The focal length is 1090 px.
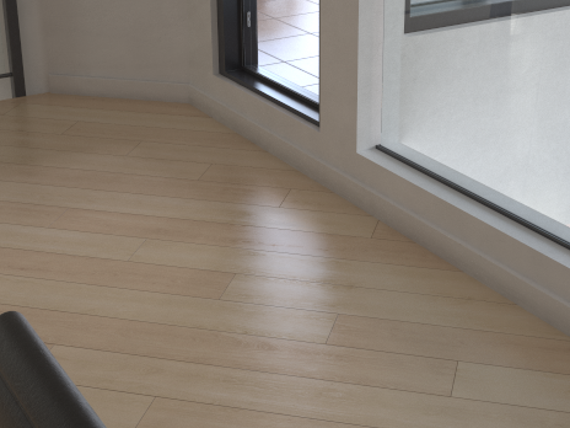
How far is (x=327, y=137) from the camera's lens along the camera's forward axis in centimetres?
410

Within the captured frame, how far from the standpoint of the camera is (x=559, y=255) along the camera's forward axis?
317 cm

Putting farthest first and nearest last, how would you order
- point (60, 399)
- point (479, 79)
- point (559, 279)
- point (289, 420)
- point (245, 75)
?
point (245, 75) > point (479, 79) > point (559, 279) > point (289, 420) > point (60, 399)

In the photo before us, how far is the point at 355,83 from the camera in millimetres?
3847

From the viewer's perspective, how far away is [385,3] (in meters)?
3.74

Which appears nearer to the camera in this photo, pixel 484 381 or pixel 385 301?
pixel 484 381

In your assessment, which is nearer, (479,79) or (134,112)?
(479,79)

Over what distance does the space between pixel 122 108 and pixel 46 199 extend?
42.1 inches

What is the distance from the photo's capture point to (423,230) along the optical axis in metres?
3.66

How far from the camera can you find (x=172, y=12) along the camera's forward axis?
496 cm

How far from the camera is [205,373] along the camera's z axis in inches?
117

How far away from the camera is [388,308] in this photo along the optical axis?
3.30 metres

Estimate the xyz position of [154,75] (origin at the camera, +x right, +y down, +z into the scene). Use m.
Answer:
(-0.62, -0.65, 5.11)

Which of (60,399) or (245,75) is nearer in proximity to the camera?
(60,399)

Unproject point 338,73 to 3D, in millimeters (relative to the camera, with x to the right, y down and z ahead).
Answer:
(194, -511, 3933)

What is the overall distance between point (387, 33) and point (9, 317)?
2.71m

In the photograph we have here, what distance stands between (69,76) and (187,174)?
123 centimetres

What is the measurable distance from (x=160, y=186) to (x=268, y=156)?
0.51 m

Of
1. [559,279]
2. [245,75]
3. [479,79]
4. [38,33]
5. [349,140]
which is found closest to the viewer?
[559,279]

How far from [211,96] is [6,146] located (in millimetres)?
930

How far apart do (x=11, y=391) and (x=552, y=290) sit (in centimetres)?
227

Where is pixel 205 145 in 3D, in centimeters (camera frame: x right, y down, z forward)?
(-33, -29, 459)

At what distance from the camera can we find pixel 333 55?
3.94 metres
